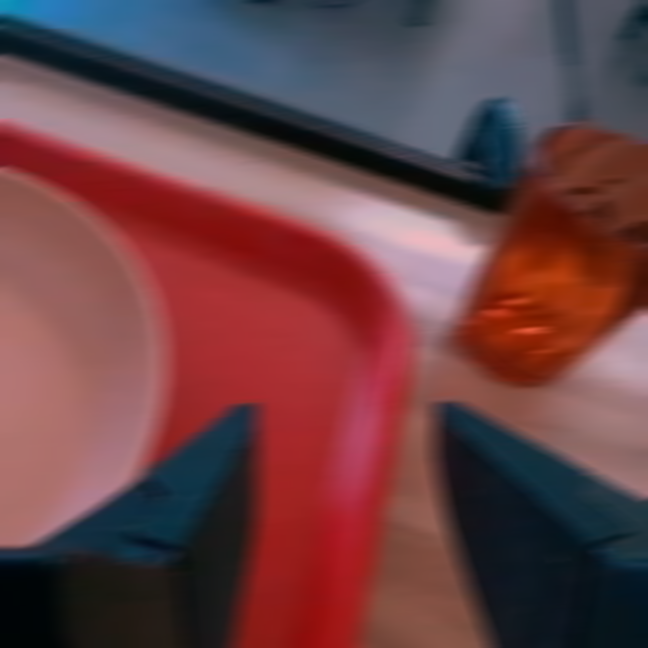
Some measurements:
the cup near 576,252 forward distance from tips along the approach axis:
15.5 centimeters
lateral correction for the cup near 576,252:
right
